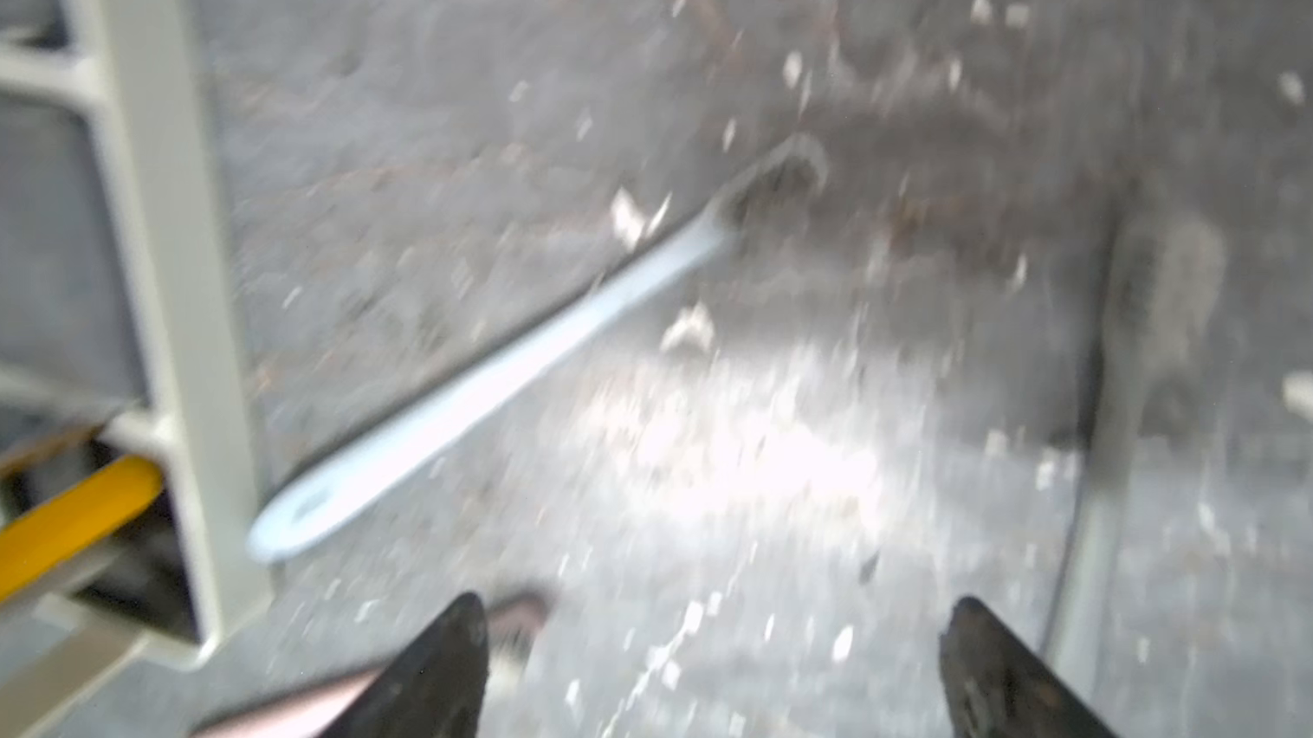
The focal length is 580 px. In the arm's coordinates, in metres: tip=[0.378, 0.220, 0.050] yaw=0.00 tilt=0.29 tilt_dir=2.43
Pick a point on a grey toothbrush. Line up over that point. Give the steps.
Grey toothbrush: at (1168, 246)
Spot straight below the gripper: (766, 486)
Gap right in the image ≈ 0.068 m
Gap up in the image ≈ 0.054 m
Image right, in the arm's axes = (cos(yaw), sin(yaw)) = (cos(0.00), sin(0.00)) = (1.000, 0.000)
Image up, in the arm's axes = (-sin(yaw), cos(yaw)) = (0.000, 1.000)
Move = gap right · image right + gap up · image up = 0.068 · (1.000, 0.000) + 0.054 · (0.000, 1.000) = (0.068, 0.054) m
New position = tip + move = (0.378, 0.220) + (0.068, 0.054) = (0.446, 0.274) m
Distance to move = √(0.068² + 0.054²) = 0.087 m
Lined up already (within 0.02 m)? 0.087 ≥ 0.02, so no
